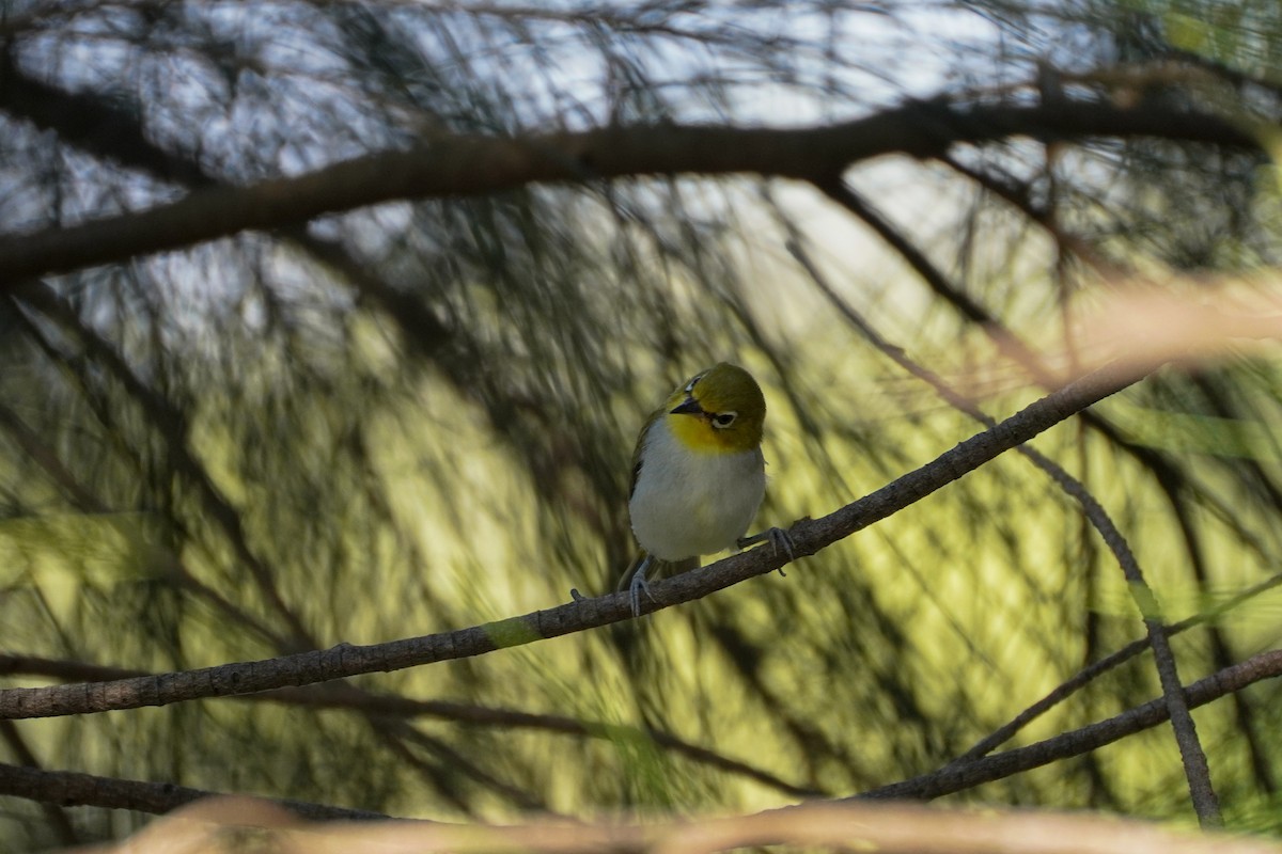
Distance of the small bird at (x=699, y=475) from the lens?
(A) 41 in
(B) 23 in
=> (B) 23 in
